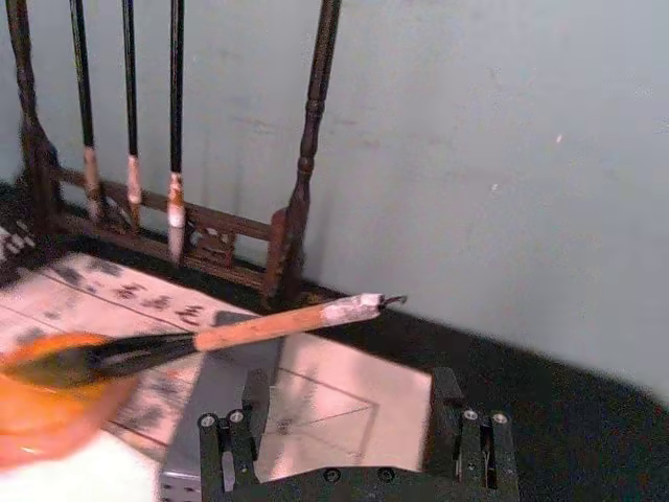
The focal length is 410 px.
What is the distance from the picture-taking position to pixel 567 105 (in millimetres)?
332

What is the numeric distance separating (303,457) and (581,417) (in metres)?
0.242

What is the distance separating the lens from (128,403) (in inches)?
11.35

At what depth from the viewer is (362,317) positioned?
23.1 centimetres

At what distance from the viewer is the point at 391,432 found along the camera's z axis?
30.1 cm

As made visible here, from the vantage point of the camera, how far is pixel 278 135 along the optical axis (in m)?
0.423

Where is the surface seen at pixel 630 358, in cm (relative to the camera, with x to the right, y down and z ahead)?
(29.2, 10.4, 39.8)

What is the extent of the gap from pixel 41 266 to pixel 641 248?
0.562 metres

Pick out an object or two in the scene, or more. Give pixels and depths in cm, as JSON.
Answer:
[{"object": "brush", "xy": [252, 329], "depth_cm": 24.2}]

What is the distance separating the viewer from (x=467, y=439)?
12.9 centimetres

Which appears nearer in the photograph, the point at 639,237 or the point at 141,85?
the point at 639,237

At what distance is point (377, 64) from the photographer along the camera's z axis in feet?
1.199

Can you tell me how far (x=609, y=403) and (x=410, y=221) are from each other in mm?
243

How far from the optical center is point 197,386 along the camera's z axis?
232mm

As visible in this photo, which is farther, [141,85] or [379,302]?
[141,85]

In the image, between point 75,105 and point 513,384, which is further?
point 75,105

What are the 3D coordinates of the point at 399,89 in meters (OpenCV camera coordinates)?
(0.061, -0.145, 0.368)

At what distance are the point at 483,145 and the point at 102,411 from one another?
360 mm
